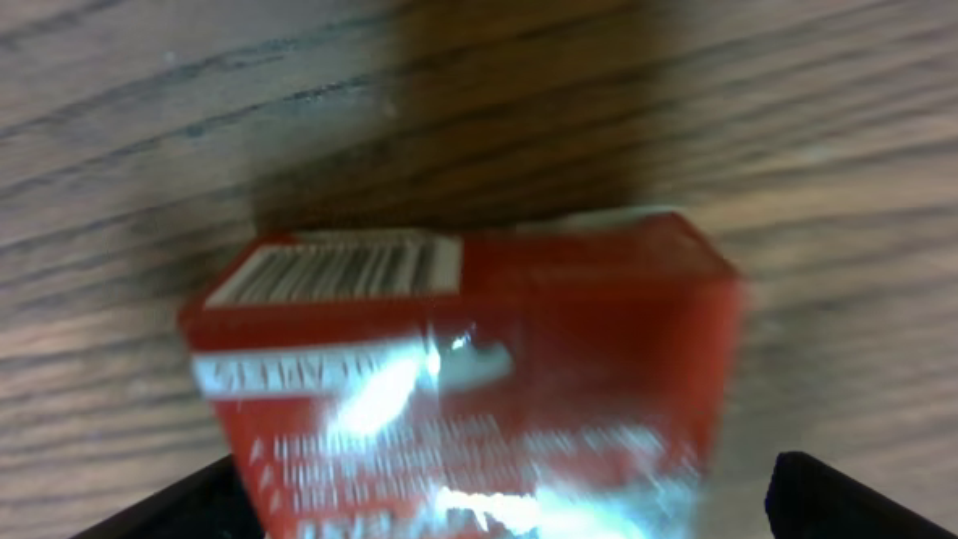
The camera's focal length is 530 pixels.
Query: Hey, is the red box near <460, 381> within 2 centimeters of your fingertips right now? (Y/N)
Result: N
